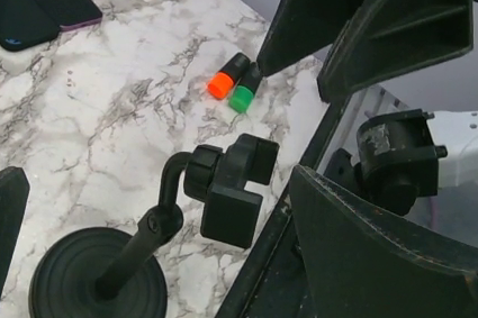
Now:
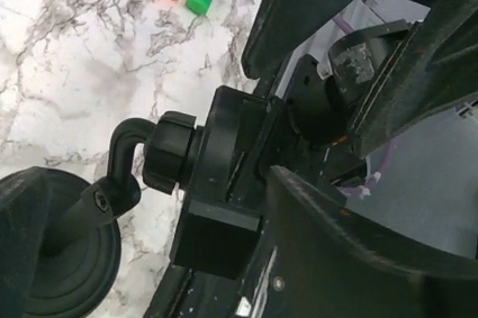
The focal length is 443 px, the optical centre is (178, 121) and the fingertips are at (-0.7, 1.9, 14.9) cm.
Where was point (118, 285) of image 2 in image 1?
out of view
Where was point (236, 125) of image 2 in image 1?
[250, 151]
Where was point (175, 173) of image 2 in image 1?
[205, 181]
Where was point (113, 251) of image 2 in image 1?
[160, 300]
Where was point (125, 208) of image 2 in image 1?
[171, 230]
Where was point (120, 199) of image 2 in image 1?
[168, 221]
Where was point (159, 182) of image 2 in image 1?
[195, 190]
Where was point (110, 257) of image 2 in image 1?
[158, 306]
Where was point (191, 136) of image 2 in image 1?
[218, 157]
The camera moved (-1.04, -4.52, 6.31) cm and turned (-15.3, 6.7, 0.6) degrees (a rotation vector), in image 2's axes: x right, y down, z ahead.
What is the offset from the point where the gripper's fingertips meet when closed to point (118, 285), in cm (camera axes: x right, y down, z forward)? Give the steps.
In image 1: out of view, so can't triangulate
Depth ≈ 32.9 cm
Right of the camera = (x - centre x) · depth / focal length = (118 - 178) · 32.9 / 443 = -4.5 cm
Down from the camera = (y - centre y) · depth / focal length = (285 - 121) · 32.9 / 443 = 12.2 cm
Offset = (right, down, depth) - fingertips = (-4.5, 12.2, 32.9) - (-0.7, 1.9, 14.9) = (-3.8, 10.3, 18.0) cm
Between the fingers? no
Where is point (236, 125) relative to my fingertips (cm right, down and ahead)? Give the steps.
In image 1: (250, 151)
Lens distortion: small
Without the rotation = (250, 151) rotated by (15.3, -6.7, -0.6) degrees = (198, 31)
Parallax in y = 31 - 125 = -94 px
Pixels from centre = 31 - 121 = -90 px
Depth = (focal length · move down - pixels from centre · move ahead) / parallax = (443 · (-4.52) - (-90) · 6.31) / (-94) = (-2002.36 - (-567.9)) / (-94) = -1434.46 / (-94) = 15.3 cm
Right of the camera = (x - centre x) · depth / focal length = (236 - 178) · 15.3 / 443 = 2.0 cm
Down from the camera = (y - centre y) · depth / focal length = (125 - 121) · 15.3 / 443 = 0.1 cm
Offset = (right, down, depth) - fingertips = (2.0, 0.1, 15.3) - (-0.7, 1.9, 14.9) = (2.7, -1.8, 0.4) cm
Between the fingers? no
